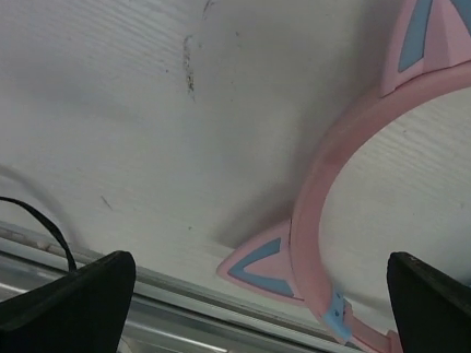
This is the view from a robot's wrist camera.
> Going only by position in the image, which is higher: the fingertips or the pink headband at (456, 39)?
the pink headband at (456, 39)
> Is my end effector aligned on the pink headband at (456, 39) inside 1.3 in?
no
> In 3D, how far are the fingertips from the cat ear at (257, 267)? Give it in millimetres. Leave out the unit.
71
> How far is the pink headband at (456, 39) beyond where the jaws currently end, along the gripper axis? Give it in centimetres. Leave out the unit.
6.1
